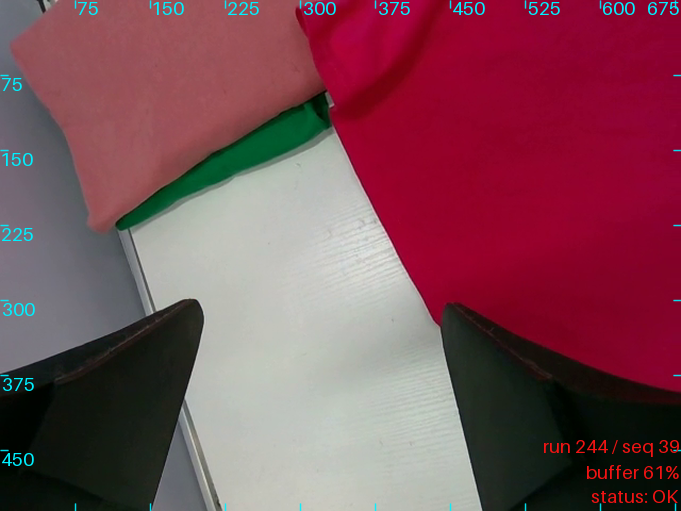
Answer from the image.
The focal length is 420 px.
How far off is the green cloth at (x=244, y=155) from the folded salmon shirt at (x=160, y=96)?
About 3.3 in.
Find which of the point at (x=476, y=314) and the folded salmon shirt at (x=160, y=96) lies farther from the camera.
I'd go with the folded salmon shirt at (x=160, y=96).
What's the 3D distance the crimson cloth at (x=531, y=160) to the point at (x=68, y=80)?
I get 16.1 in.
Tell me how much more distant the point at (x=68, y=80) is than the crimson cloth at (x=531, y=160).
Close to 3.4 in.
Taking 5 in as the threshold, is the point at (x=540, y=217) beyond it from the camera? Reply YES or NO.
YES
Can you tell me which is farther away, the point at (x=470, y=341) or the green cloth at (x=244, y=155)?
The green cloth at (x=244, y=155) is further away.
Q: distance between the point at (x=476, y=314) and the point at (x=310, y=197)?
It comes to 9.9 in.
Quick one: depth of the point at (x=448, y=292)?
The point at (x=448, y=292) sits about 12.5 in away.
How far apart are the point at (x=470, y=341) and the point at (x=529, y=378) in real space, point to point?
Around 1.4 in.
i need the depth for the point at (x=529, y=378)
Looks like 3.3 in.
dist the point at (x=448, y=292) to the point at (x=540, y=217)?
approx 3.3 in
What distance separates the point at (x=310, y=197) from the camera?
14.1 in.
